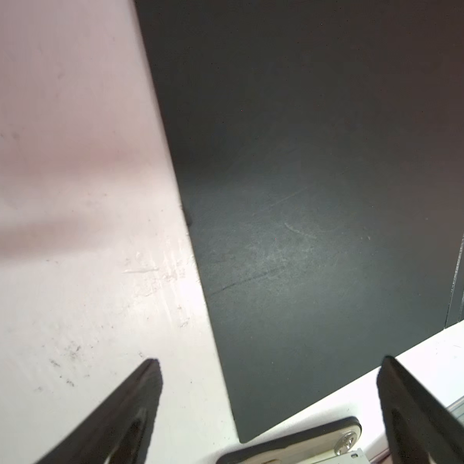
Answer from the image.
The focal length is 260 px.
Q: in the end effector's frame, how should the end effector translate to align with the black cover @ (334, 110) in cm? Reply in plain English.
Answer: 4.0 cm right and 7.8 cm up to line up with the black cover @ (334, 110).
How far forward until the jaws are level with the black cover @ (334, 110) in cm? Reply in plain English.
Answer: That'd be 9.2 cm.
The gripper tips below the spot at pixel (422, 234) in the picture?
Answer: Yes.
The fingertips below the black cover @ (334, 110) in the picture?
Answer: Yes.
